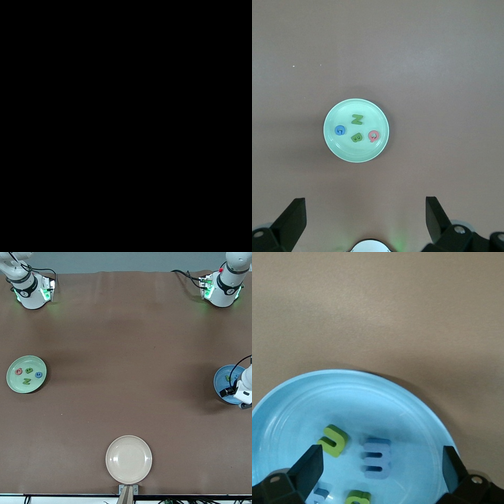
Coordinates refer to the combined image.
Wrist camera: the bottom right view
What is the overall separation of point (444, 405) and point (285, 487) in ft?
0.429

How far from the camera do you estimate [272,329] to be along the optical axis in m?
0.194

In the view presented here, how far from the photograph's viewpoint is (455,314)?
162mm

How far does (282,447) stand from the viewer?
206 mm

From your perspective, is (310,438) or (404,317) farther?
(310,438)

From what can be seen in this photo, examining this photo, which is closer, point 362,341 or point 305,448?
point 362,341

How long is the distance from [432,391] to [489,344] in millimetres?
61

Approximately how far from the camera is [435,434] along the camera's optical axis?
0.546 feet

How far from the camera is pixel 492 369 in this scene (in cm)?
16.3

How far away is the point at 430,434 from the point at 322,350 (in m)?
0.122

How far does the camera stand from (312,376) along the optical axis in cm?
16.6

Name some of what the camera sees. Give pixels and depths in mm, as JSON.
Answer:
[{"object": "green letter", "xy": [333, 440], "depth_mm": 197}, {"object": "blue letter", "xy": [376, 457], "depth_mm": 185}]

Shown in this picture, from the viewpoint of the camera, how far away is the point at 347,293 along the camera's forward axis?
17.6 centimetres

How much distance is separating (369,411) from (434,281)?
0.402ft

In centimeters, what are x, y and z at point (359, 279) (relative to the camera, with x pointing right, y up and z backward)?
(-1.5, 8.3, -17.2)

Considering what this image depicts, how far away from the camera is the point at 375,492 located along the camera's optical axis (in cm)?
19.8

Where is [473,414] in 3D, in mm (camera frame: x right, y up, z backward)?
(84, -33, -172)

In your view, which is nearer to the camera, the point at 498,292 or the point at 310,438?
the point at 498,292
